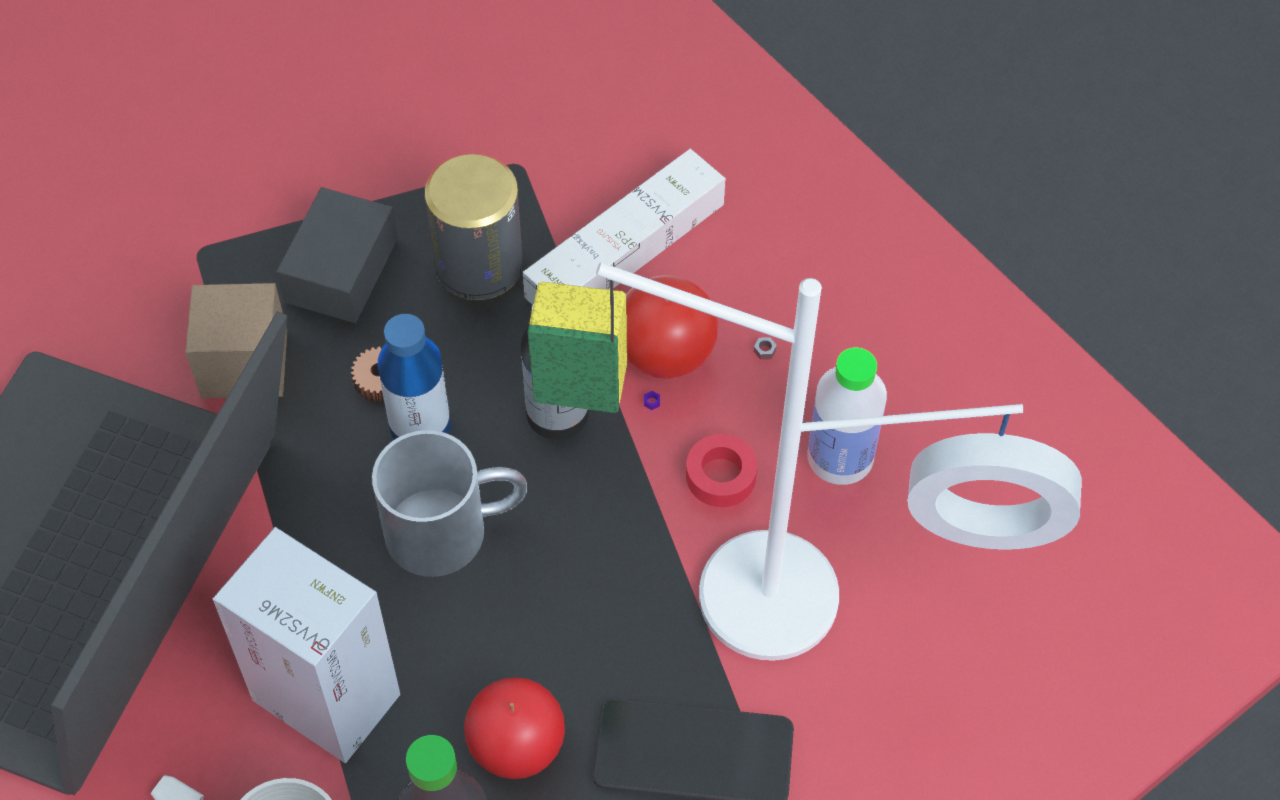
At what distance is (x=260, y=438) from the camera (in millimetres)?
1589

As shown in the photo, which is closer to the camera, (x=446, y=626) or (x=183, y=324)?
(x=446, y=626)

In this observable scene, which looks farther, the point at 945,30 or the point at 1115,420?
the point at 945,30

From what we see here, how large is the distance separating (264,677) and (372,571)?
15.7 centimetres

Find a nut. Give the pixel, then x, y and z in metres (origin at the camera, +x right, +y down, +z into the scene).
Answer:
(765,353), at (0.103, -0.038, 1.687)

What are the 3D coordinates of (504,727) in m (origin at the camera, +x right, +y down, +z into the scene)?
(-0.096, 0.231, 1.456)

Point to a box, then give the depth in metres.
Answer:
(228,332), 1.620 metres

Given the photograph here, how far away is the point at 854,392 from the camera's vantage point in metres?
1.54

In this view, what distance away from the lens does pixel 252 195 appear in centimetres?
177.8

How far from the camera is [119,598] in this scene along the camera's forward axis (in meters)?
1.35

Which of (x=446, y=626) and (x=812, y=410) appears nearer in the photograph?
(x=446, y=626)

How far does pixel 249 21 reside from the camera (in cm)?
188.0

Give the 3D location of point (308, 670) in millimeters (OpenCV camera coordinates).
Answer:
(-221, 181, 1377)

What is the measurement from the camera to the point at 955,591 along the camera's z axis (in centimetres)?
158.6

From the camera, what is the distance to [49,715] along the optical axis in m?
1.52

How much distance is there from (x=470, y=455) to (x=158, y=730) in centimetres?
30.6

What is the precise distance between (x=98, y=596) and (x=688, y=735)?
1.507ft

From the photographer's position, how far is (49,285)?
5.670 ft

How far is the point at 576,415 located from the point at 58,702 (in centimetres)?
48.6
